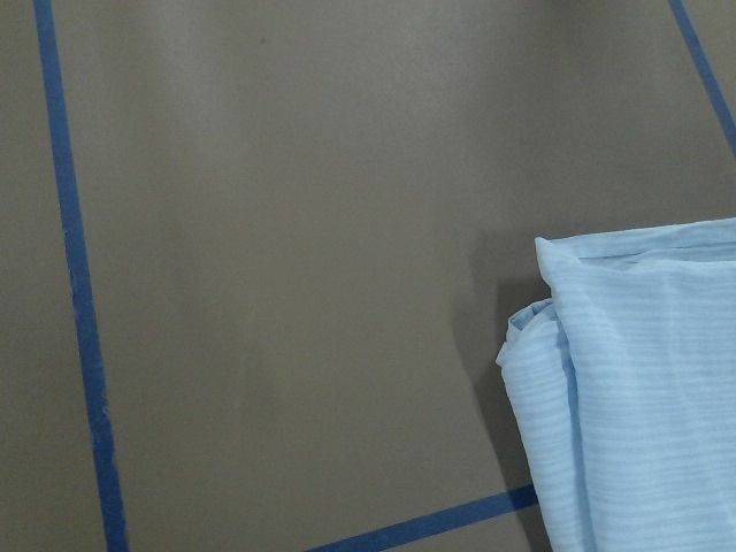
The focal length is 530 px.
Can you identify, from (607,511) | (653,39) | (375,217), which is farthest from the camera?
(653,39)

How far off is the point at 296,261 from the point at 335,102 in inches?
3.92

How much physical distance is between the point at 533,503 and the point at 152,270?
0.231 m

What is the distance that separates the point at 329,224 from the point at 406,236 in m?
0.044

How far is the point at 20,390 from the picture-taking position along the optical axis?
0.261 m

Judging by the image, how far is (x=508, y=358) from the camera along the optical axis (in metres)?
0.258

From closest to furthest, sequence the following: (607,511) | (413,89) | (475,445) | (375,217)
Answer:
(607,511), (475,445), (375,217), (413,89)

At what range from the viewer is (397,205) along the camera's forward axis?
304 millimetres

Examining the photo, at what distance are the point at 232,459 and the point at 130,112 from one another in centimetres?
19.8

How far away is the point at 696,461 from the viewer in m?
0.265

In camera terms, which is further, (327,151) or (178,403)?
(327,151)

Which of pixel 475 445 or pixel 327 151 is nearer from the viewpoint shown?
pixel 475 445

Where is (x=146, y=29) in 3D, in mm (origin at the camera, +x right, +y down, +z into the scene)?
(-130, -147, 313)

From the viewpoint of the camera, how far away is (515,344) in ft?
0.855

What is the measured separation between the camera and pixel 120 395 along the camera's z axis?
0.869 feet

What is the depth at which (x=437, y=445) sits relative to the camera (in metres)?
0.275

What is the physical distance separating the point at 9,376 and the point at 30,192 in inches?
3.81

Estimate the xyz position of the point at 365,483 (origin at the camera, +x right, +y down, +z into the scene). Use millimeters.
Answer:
(-2, 102, 267)

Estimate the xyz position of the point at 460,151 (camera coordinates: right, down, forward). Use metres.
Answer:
(0.054, -0.076, 0.316)

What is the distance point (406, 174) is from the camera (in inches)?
12.17

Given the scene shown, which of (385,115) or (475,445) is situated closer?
(475,445)

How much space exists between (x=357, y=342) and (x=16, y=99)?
0.760 feet

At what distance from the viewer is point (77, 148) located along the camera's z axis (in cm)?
29.2
